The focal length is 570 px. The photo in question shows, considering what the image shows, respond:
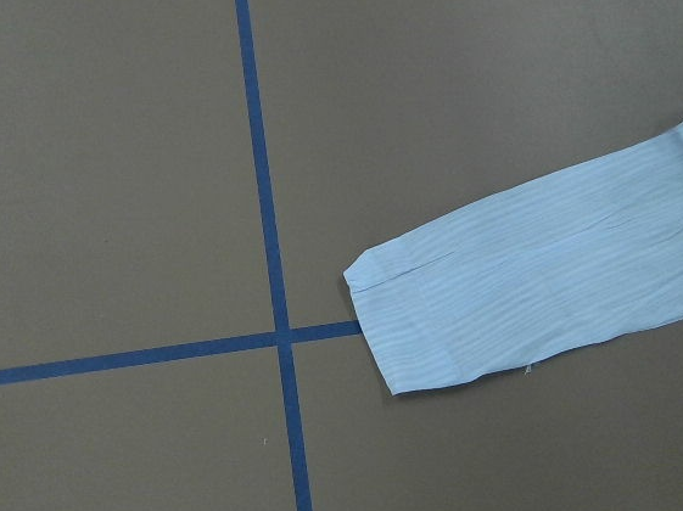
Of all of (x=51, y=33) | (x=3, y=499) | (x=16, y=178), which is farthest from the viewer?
(x=51, y=33)

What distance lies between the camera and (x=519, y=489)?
38.0cm

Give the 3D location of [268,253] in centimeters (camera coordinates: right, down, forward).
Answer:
(-5.2, -0.1, 40.5)

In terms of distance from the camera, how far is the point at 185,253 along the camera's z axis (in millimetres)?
402

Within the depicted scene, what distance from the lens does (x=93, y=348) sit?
1.262 feet

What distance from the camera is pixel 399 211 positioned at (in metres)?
0.417

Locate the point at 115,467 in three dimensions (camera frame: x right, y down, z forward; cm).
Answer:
(-14.9, 14.0, 36.9)

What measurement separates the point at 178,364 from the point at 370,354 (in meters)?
0.132

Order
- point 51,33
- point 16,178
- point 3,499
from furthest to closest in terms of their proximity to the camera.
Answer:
point 51,33 → point 16,178 → point 3,499

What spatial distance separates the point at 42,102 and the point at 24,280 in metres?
0.136

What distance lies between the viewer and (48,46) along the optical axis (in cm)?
43.0

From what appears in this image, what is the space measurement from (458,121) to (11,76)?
342mm

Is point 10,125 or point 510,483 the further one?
point 10,125

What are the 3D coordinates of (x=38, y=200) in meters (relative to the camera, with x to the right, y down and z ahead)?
(-0.219, -0.040, 0.404)

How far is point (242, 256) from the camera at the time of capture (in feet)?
1.324

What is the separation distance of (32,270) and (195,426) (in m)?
0.159

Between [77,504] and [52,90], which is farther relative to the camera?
[52,90]

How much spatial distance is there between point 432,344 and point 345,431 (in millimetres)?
84

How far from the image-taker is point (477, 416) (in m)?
0.389

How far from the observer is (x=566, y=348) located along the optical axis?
400 millimetres

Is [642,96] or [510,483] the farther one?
[642,96]

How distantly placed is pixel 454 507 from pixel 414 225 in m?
0.194

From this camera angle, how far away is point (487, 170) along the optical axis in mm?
427
